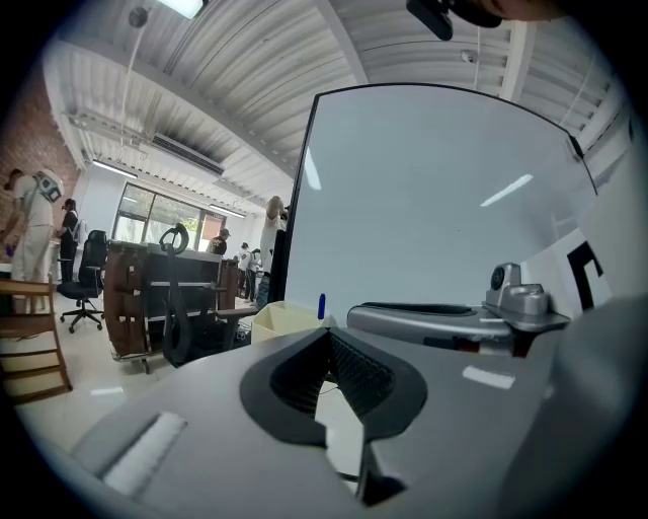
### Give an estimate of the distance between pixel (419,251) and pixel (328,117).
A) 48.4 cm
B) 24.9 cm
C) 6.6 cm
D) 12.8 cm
A

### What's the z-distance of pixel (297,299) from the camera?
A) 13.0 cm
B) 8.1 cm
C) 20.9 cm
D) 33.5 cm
D

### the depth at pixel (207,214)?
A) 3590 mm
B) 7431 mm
A

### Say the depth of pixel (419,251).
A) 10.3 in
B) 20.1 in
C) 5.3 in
A

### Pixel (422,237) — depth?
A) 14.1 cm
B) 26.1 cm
B

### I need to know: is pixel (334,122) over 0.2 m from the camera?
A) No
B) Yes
B

